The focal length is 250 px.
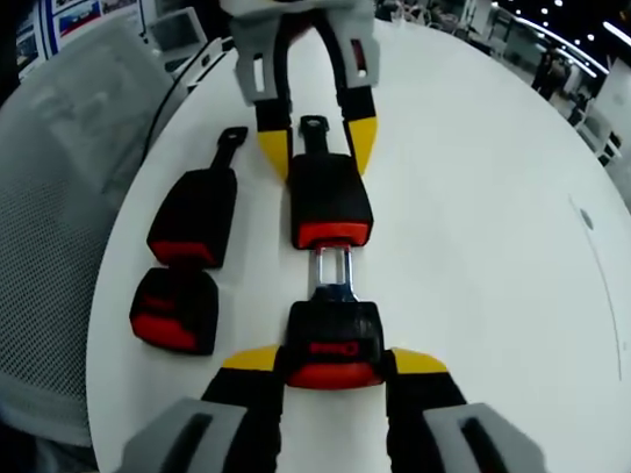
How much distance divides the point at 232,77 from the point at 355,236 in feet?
1.124

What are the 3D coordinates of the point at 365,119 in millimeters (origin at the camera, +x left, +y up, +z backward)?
(-33, 79, -150)

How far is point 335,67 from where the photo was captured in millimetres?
135

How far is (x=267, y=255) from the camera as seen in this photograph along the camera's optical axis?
161 mm

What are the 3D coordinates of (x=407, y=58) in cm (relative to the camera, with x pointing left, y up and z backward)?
(-20.5, 40.8, -42.4)

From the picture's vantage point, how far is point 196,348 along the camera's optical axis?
4.24 inches

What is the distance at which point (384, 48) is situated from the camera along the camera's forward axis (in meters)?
0.458

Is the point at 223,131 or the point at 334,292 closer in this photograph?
the point at 334,292

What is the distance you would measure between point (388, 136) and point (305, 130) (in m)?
0.088

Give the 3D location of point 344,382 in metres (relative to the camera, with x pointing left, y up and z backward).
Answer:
(-0.013, -0.069, -0.100)

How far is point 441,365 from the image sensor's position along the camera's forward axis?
0.080m

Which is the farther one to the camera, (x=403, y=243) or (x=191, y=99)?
(x=191, y=99)

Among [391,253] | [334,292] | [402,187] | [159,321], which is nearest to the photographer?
[159,321]

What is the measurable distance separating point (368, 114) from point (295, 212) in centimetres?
8.3

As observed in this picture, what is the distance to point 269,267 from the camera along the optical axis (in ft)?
0.514

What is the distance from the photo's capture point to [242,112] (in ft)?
0.833

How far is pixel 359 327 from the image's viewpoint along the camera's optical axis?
0.113m

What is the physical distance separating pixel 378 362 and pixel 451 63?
746 mm

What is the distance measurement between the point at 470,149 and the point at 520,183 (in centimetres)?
8.0

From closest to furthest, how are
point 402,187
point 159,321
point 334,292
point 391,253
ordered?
1. point 159,321
2. point 334,292
3. point 391,253
4. point 402,187

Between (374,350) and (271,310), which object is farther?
(271,310)

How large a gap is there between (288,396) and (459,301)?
5.07 inches

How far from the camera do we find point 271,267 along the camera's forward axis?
0.157m
